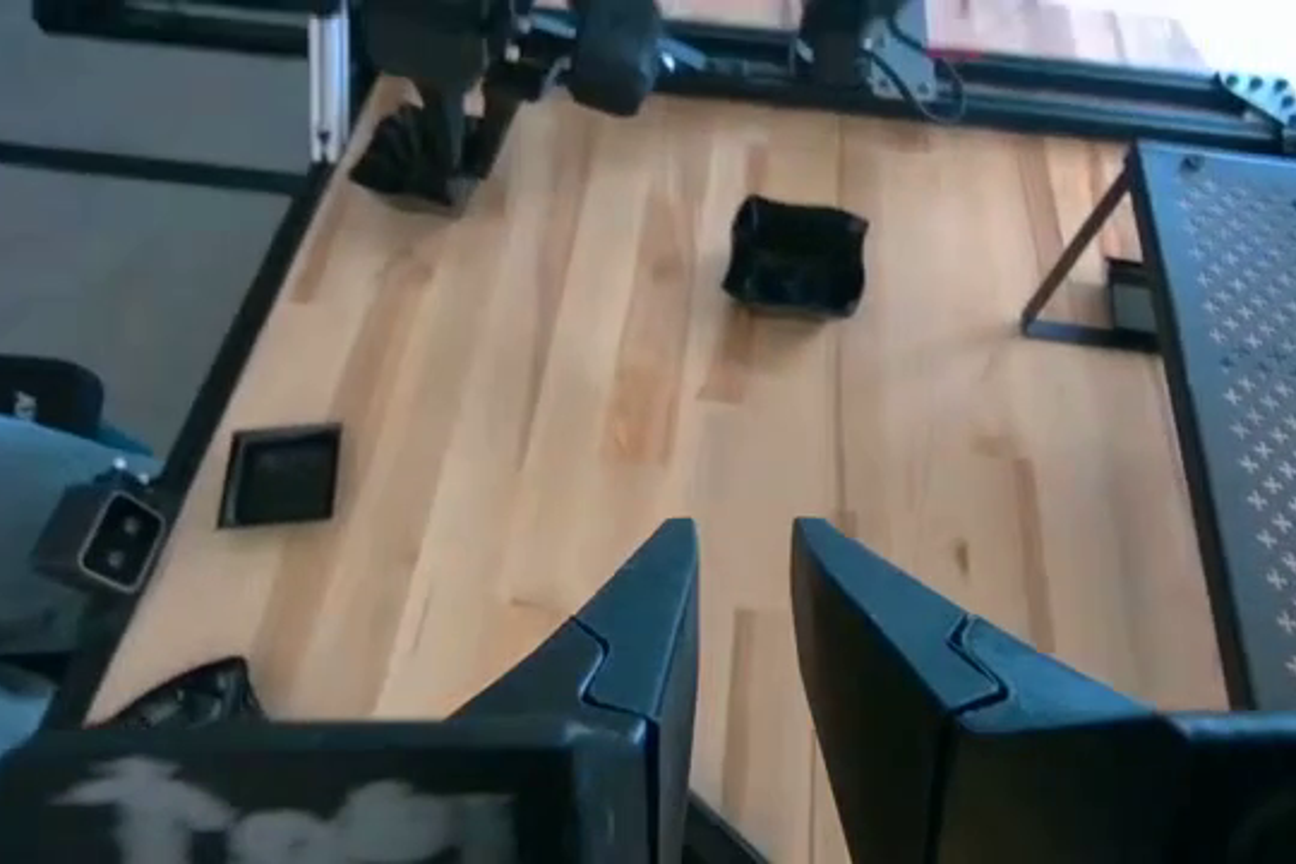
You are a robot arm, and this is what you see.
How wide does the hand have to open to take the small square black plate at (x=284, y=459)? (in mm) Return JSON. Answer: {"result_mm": 60}
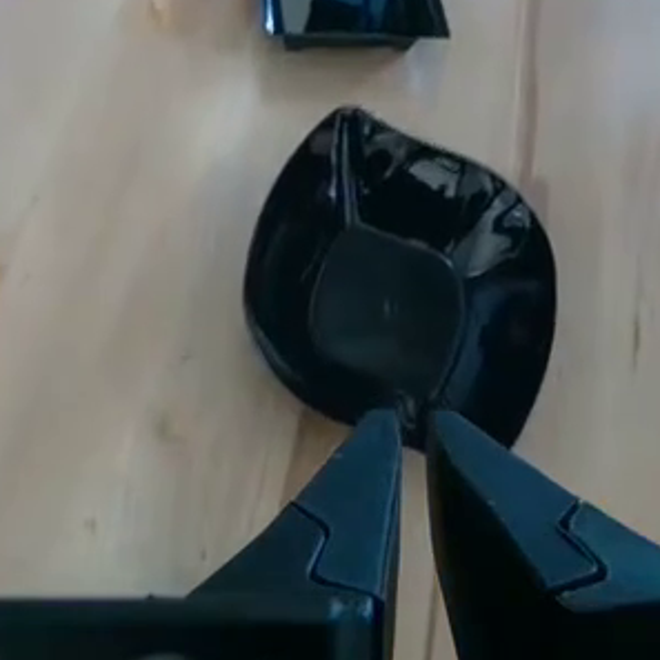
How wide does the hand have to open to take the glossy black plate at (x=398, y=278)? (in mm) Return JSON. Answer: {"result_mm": 87}
